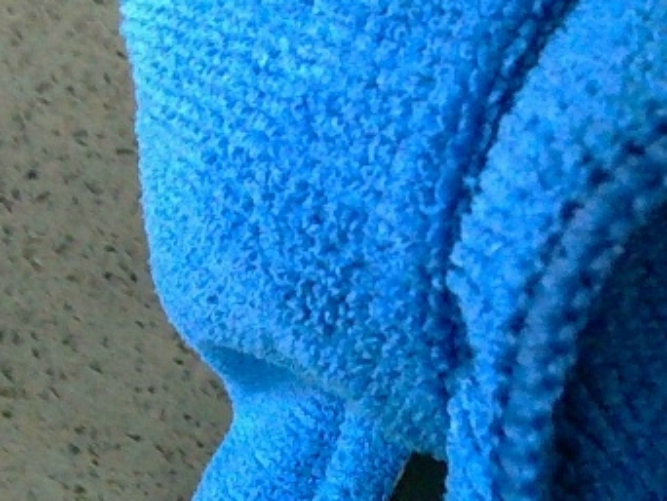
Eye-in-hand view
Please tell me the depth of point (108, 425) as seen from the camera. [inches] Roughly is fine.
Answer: 8 in
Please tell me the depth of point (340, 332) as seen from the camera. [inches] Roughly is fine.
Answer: 3 in
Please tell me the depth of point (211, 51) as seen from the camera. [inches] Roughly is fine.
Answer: 3 in
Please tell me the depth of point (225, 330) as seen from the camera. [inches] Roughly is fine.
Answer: 3 in
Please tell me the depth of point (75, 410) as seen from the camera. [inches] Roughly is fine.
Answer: 8 in
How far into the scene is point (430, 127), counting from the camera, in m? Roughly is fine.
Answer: 0.06 m
